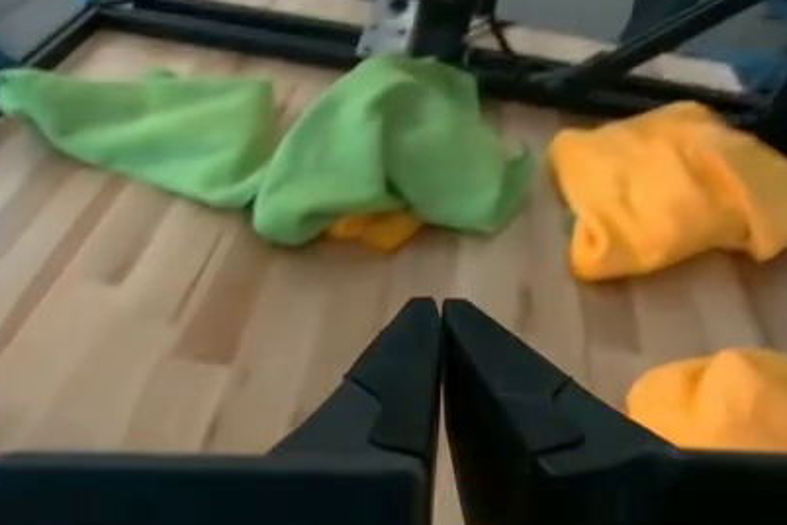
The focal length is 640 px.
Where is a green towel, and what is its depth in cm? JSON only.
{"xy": [392, 147], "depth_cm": 49.3}
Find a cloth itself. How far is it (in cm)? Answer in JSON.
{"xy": [737, 400], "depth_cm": 33.3}
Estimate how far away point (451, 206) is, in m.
0.491
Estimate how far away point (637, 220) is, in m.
0.484
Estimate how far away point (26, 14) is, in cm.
243.8
